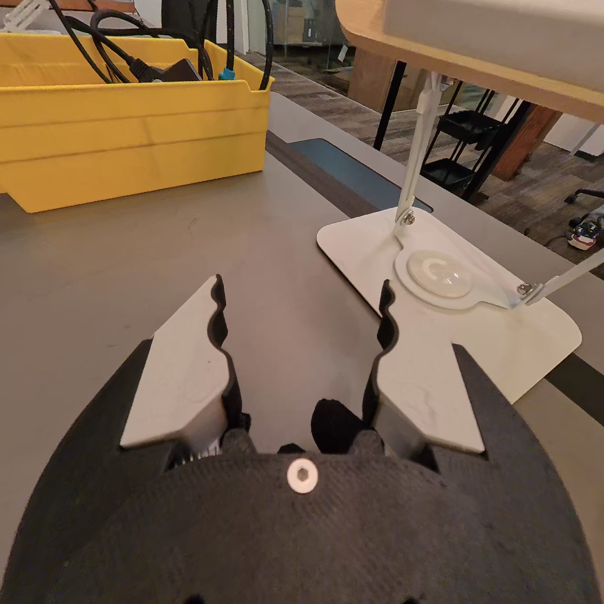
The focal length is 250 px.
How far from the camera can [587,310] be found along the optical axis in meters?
0.25

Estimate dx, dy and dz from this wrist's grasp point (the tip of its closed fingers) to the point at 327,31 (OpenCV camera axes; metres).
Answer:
(0.391, -4.170, 3.765)

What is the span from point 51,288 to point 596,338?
472mm

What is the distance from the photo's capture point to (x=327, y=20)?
3.83 m

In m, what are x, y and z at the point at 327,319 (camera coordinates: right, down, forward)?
(0.021, 0.015, 0.214)

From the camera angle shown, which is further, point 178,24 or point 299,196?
point 178,24

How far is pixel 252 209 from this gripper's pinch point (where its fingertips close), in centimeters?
18.6

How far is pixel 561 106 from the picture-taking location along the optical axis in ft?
0.39

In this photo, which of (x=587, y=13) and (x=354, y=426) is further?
(x=354, y=426)

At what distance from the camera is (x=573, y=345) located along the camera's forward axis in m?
0.22

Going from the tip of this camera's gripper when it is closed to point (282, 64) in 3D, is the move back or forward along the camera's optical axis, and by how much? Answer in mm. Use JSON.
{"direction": "forward", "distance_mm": 3614}

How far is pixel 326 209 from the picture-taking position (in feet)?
1.04

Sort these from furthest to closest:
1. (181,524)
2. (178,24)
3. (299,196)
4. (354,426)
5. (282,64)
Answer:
(282,64) > (178,24) > (299,196) > (354,426) > (181,524)

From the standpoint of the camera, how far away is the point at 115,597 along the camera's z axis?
1.43 inches

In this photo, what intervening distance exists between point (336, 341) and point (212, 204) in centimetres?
22.1

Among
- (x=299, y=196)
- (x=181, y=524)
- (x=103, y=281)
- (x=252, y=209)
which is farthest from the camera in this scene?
(x=299, y=196)

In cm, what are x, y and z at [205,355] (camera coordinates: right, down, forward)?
(-3.1, 1.7, 8.1)

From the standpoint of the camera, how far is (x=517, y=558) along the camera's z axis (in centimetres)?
4.0

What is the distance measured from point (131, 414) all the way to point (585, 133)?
406.1 centimetres

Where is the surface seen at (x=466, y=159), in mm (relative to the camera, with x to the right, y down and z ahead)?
(1463, -1259, 2247)

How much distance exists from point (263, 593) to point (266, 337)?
0.537 ft

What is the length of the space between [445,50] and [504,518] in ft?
0.66

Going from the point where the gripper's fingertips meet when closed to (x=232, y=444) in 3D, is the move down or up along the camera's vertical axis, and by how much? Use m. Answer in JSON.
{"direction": "down", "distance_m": 0.047}

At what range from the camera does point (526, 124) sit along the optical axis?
5.891 ft

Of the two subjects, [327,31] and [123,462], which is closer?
[123,462]

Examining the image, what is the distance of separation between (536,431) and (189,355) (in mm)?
228

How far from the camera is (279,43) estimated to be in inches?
160.37
